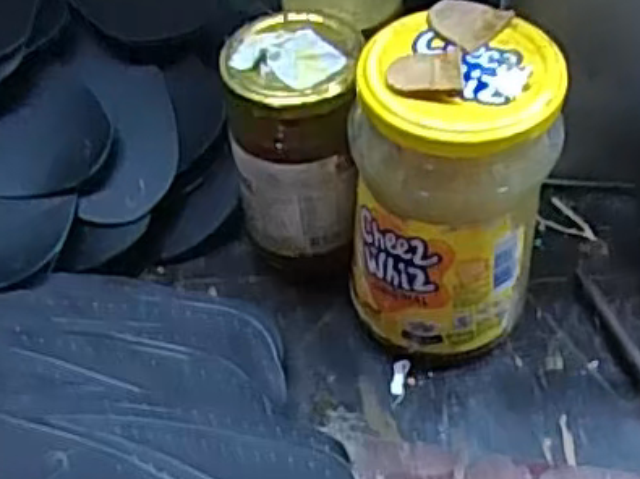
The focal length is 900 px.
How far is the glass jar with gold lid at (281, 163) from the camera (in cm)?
39.9
